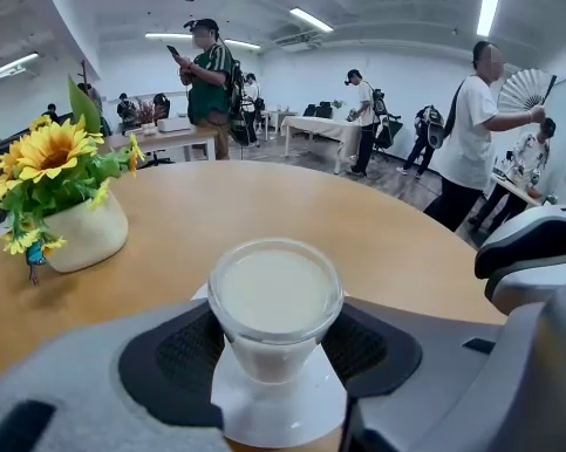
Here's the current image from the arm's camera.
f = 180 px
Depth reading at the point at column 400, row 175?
10.0 feet
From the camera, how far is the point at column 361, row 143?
8.4 feet
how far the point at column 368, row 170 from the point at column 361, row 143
2.1 feet
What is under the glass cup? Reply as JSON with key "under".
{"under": "white saucer"}
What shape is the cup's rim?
round, like a circle
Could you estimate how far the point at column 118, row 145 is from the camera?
2.4 feet
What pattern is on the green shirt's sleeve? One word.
stripes
